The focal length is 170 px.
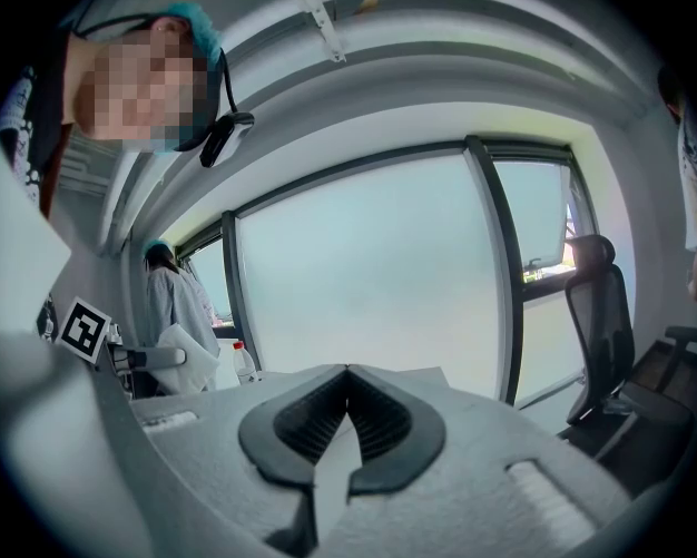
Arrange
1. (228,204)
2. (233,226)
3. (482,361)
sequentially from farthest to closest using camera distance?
(233,226) > (228,204) > (482,361)

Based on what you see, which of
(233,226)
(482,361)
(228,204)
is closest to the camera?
(482,361)

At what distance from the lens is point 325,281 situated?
0.977 m

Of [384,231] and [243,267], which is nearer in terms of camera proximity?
[384,231]

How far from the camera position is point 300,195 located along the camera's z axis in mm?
1010

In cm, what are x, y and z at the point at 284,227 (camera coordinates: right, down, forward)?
(-41.7, -33.6, 103.8)

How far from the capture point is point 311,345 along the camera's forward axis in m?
1.012

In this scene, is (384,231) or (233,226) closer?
(384,231)

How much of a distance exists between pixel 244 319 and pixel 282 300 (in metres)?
0.332

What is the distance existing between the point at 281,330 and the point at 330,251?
2.034 ft

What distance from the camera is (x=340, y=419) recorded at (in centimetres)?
9.3

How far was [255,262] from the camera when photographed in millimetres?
1100

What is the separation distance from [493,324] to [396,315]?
1.873 feet

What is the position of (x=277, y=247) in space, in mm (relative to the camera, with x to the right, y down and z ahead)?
(-464, -206, 1052)

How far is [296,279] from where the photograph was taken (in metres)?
1.022

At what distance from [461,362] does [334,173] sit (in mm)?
1314

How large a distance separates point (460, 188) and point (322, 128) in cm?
78.3

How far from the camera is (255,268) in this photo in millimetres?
1100

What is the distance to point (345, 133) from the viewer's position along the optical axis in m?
0.632

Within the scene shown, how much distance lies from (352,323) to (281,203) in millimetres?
912

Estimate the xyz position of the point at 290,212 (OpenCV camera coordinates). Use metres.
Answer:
(-0.381, -0.437, 1.028)

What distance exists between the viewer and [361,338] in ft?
3.069

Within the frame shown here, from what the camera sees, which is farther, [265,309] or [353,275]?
[265,309]
